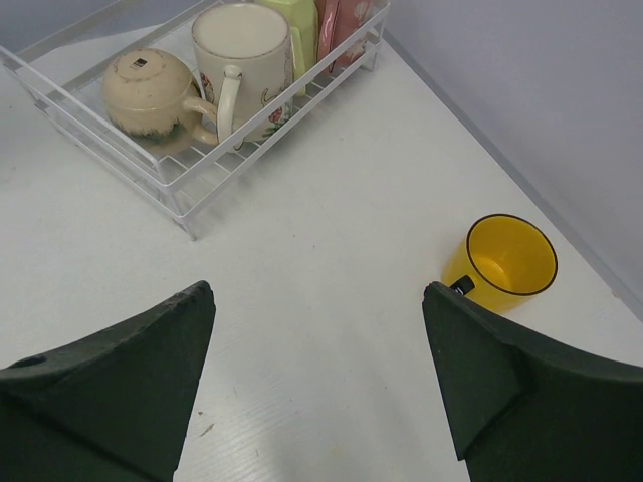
Q1. Which way, left or right, should the yellow mug near (505, 261) be dragged across the image to reach the cup near (239, 39)?
A1. Left.

Q2. If someone slid the cup near (239, 39) over to the yellow mug near (505, 261), would it travel up or down in the frame?
A2. Down.

